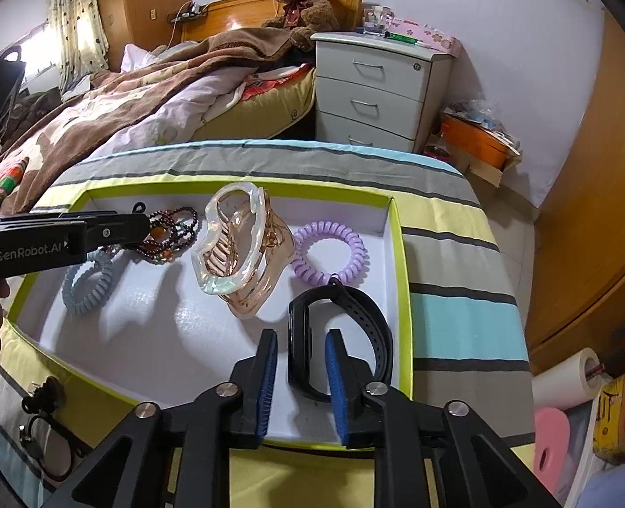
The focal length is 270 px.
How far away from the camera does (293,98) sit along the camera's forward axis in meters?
0.82

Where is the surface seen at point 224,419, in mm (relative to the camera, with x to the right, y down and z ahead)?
(-24, 46, 62)

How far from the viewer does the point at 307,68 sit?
0.83 meters

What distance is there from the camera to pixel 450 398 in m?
0.12

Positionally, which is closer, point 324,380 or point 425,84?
point 324,380

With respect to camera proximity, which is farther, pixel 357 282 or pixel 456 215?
pixel 456 215

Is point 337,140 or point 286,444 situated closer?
point 286,444

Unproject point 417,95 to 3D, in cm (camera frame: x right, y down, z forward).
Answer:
(31.8, -47.8, 66.4)

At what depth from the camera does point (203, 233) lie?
190 mm

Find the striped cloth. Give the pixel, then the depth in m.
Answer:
(454, 309), 0.158 m

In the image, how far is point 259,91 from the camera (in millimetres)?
742

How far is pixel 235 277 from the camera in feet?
0.40

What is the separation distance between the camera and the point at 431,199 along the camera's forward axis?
0.749 feet

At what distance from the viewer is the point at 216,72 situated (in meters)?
0.64

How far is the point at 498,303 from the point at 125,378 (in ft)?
0.83

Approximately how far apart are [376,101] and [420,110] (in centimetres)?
14.7

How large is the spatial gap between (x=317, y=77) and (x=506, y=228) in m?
0.97
